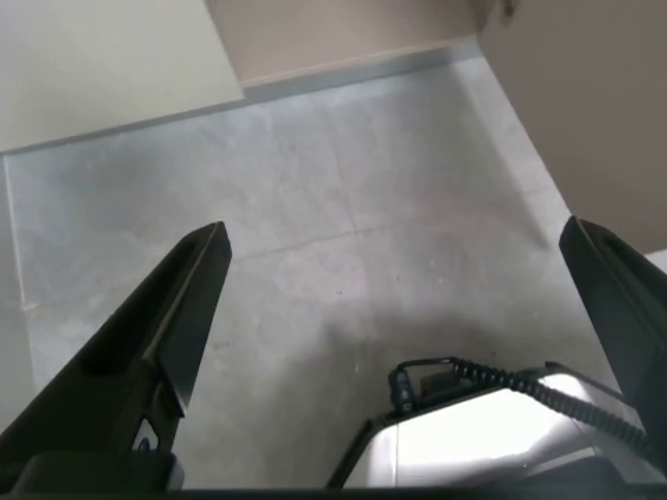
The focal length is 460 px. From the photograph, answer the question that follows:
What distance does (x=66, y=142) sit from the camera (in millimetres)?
783

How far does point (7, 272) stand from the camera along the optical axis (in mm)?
727

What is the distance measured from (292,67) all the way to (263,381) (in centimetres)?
47.9

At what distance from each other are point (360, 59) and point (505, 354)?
0.518m

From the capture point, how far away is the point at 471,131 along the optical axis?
801 millimetres

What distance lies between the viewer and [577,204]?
550 mm

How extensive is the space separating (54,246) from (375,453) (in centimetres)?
61.6

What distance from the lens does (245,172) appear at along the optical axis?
0.781 meters

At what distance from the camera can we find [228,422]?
718 millimetres

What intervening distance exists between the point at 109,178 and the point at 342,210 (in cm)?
39.7

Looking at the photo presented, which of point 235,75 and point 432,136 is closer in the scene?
point 235,75

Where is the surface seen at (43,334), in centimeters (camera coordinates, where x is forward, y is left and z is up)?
(74.0, 46.5, -13.6)

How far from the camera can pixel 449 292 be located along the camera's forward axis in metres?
0.738

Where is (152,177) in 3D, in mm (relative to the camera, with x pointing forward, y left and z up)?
(778, 306, 123)

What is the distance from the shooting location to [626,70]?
43.8 centimetres

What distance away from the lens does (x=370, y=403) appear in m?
0.714

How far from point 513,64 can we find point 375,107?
26.4cm

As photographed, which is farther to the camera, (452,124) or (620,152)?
(452,124)

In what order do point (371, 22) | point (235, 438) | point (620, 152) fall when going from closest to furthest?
point (620, 152) → point (371, 22) → point (235, 438)

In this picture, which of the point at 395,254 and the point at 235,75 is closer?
the point at 235,75

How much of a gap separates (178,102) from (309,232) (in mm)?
279

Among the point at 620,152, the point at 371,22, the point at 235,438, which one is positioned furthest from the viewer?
the point at 235,438

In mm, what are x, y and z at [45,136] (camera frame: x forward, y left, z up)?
(652, 405, 159)
